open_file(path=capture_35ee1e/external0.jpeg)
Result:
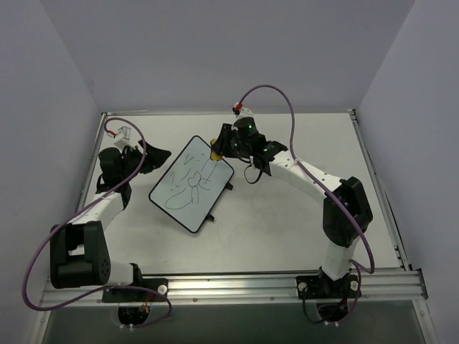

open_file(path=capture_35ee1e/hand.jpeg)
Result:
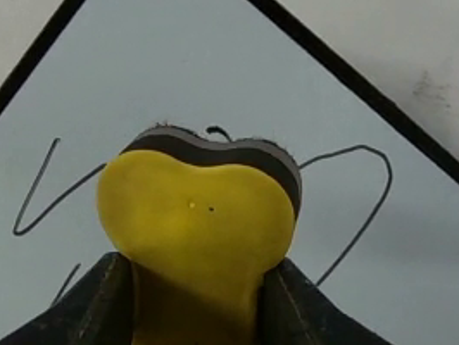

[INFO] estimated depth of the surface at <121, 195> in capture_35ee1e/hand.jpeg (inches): 5
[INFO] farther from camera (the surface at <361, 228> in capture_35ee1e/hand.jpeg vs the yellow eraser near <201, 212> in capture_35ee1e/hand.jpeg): surface at <361, 228> in capture_35ee1e/hand.jpeg
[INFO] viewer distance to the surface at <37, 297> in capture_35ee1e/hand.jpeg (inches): 10
